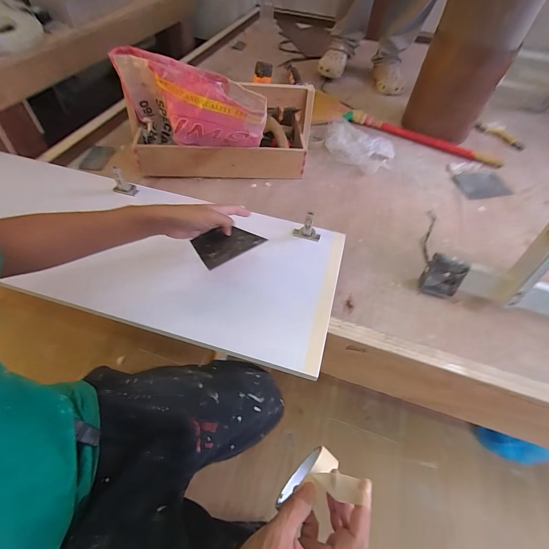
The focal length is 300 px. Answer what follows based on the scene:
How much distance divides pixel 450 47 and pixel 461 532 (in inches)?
50.18

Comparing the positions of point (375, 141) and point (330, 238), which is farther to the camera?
point (375, 141)

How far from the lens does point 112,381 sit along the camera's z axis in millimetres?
527

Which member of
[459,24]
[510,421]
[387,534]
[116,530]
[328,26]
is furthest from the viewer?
[328,26]

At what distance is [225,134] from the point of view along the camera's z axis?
72.9cm

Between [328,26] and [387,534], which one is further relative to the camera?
[328,26]

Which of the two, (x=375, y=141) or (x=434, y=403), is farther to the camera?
(x=375, y=141)

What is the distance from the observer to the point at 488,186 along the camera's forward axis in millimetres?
911

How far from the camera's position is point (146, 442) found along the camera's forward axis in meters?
0.47

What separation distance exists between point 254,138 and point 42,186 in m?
0.52

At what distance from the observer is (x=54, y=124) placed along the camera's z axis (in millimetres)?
1423

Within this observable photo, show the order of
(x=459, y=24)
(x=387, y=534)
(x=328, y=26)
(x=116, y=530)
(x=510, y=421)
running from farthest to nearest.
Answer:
(x=328, y=26)
(x=459, y=24)
(x=387, y=534)
(x=510, y=421)
(x=116, y=530)

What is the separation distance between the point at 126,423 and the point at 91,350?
55.3cm

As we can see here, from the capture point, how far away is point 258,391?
0.58 meters

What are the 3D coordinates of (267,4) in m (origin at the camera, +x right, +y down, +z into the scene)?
(-0.033, -1.219, 1.355)

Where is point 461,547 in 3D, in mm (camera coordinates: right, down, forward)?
(436, 634, 697)

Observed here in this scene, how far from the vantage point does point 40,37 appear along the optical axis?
2.690ft

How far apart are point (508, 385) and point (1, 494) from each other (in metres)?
0.72

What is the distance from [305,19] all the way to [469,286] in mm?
1498

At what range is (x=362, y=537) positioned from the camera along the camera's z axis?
264 mm

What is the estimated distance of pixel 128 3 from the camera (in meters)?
0.97

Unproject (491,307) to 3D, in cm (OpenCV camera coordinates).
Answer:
(47.7, 7.1, 65.9)

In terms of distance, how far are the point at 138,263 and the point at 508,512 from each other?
3.388ft
